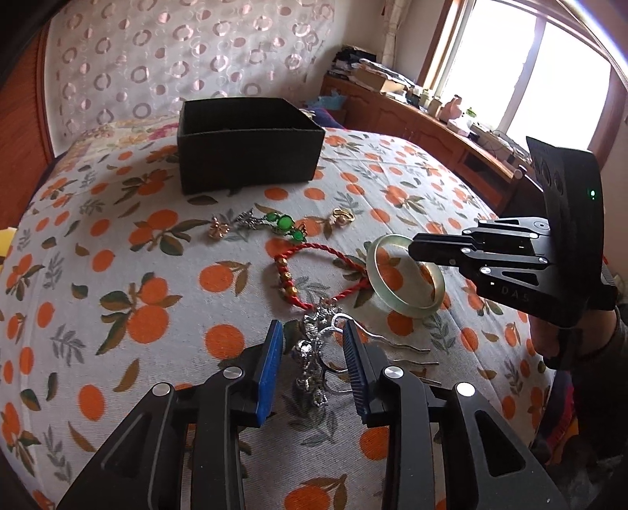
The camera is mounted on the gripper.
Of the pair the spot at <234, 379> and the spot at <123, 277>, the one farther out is the spot at <123, 277>.
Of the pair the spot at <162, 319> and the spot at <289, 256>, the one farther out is the spot at <289, 256>.
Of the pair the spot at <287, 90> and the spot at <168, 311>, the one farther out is the spot at <287, 90>.
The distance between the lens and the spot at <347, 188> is 9 inches.
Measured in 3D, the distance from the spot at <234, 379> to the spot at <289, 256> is 4 inches.
